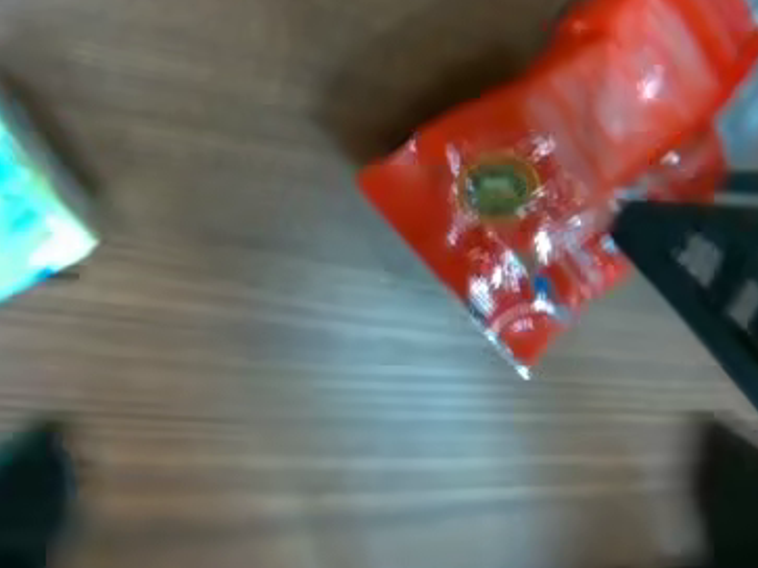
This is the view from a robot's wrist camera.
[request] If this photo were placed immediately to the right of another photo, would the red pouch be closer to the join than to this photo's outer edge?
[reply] No
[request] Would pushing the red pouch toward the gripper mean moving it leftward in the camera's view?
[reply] Yes
